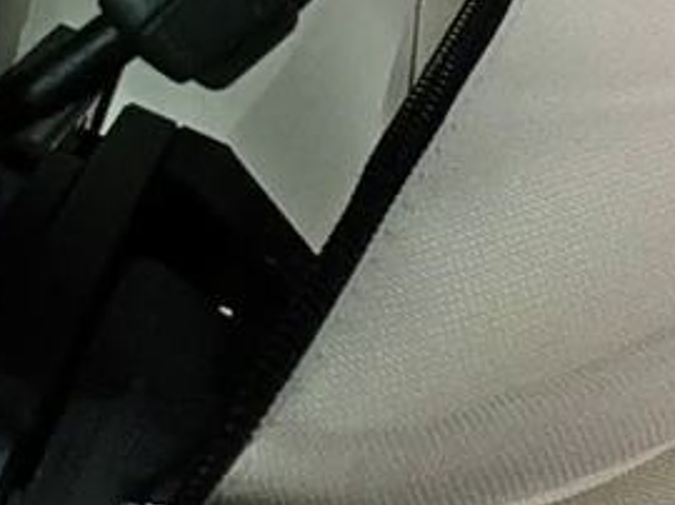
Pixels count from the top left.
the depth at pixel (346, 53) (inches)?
Looks like 11.7 inches.
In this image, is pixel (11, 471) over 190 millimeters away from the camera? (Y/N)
N
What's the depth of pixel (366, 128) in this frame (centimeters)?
Its depth is about 29.4 centimeters.
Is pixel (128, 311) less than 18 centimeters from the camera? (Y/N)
Y
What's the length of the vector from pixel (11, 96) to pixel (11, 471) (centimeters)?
My estimate is 5.7 centimeters.
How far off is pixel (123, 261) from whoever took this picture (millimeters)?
Estimated at 110 millimeters.
